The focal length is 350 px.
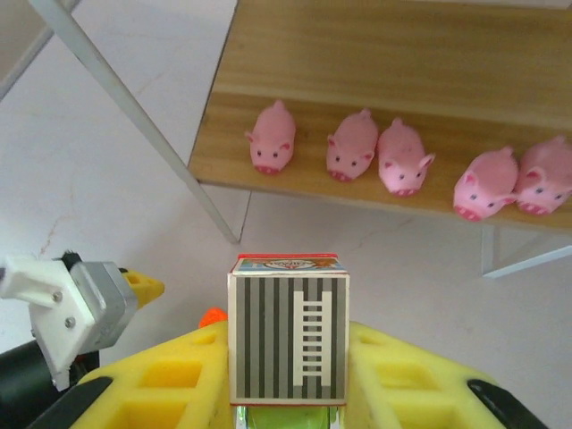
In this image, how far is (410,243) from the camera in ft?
1.296

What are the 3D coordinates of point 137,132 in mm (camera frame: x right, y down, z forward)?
(-198, -110, 471)

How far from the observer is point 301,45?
0.972ft

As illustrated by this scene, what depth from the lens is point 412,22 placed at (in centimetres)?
29.5

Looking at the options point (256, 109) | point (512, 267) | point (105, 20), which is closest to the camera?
point (256, 109)

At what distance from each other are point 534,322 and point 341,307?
0.384 m

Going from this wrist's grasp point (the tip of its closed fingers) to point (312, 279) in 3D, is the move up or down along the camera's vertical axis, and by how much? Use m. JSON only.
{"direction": "up", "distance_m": 0.019}

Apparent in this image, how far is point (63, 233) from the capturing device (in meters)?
0.430

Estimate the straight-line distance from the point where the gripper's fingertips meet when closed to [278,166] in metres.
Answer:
0.167

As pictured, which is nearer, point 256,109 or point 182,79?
point 256,109

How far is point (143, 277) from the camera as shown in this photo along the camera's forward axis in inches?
12.41

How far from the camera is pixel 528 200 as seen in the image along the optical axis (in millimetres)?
223

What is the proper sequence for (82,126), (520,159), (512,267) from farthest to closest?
(82,126) → (512,267) → (520,159)

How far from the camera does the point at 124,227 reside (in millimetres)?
427

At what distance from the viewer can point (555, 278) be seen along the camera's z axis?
0.371 metres

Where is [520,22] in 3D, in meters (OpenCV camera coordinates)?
(0.194, -0.157, 0.286)

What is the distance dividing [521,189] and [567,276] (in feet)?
0.737

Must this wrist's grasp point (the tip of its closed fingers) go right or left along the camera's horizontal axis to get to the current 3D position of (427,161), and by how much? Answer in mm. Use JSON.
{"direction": "right", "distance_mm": 90}

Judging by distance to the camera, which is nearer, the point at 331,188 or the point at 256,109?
the point at 331,188

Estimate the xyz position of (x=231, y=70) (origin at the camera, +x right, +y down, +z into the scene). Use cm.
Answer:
(-4.5, -12.1, 29.3)

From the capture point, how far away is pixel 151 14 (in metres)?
0.539

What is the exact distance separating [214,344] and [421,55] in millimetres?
288

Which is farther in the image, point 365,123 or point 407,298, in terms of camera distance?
point 407,298

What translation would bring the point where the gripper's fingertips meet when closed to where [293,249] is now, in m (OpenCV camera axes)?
(0.009, 0.007, 0.309)

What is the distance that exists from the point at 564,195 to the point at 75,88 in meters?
0.581

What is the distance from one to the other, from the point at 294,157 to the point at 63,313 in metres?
0.177

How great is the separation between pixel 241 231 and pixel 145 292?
0.137 metres
